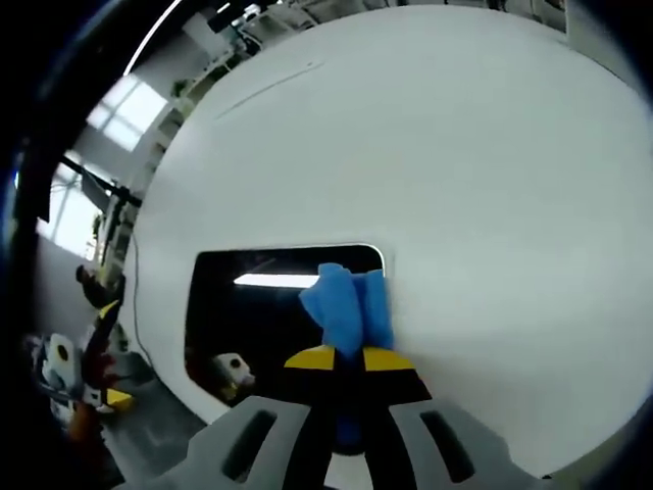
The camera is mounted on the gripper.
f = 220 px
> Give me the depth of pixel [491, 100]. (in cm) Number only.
14.4
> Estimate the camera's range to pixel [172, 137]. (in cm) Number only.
292.5
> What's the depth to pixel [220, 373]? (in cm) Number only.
16.4
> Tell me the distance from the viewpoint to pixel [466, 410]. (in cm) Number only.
9.0
